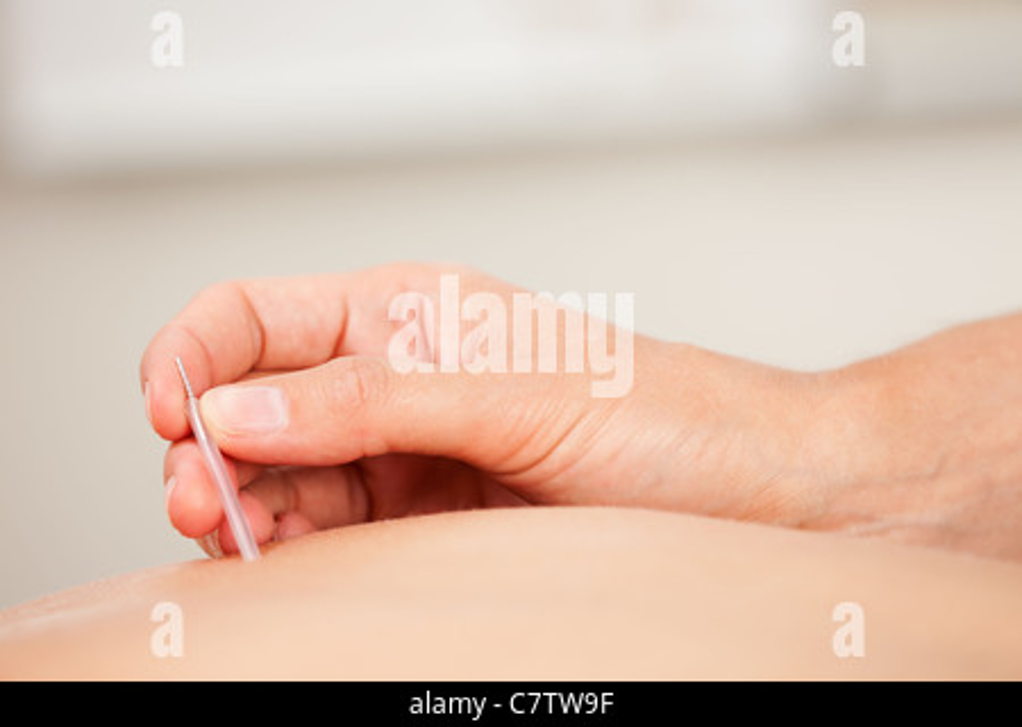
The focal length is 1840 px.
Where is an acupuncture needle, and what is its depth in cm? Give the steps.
Pixel: (219, 475)
Edges: (176, 360), (253, 560)
Span in the image = √((253 − 176)² + (560 − 360)²) = 214 px
Actual span ≈ 3.7 cm
Distance = focal length × actual span ÷ span in the image = 1840 × 3.7 ÷ 214 = 31.8 cm
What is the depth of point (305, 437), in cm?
33.7
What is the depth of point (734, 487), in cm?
36.5
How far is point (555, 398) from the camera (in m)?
0.354
